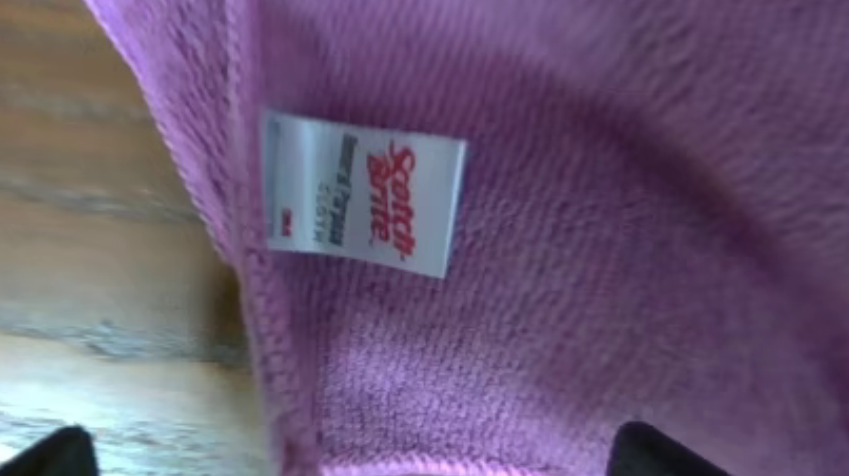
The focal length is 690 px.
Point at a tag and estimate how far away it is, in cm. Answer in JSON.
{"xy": [361, 182], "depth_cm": 11.1}
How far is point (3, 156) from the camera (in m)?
0.120
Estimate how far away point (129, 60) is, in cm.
11.8
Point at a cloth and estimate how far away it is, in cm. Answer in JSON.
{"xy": [702, 32], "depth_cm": 11.3}
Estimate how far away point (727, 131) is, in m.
0.115
